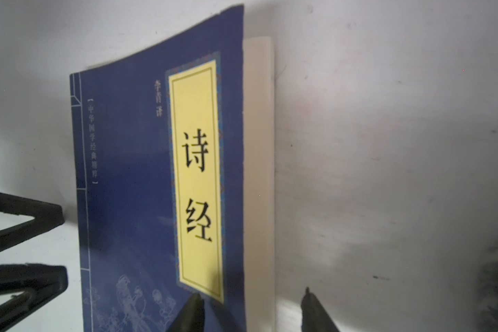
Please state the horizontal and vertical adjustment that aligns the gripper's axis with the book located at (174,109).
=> The gripper should go 1.3 in left and 2.6 in up.
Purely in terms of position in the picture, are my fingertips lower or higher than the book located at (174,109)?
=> In the picture, the fingertips appear lower than the book located at (174,109).
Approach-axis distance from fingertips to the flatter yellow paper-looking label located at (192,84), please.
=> It's 1.4 in.
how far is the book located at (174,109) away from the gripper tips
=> Estimated at 3.3 in.
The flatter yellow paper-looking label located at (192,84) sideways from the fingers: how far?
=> It's 0.9 in left.
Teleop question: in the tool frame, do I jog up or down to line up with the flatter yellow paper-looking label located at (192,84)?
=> Move the gripper up.
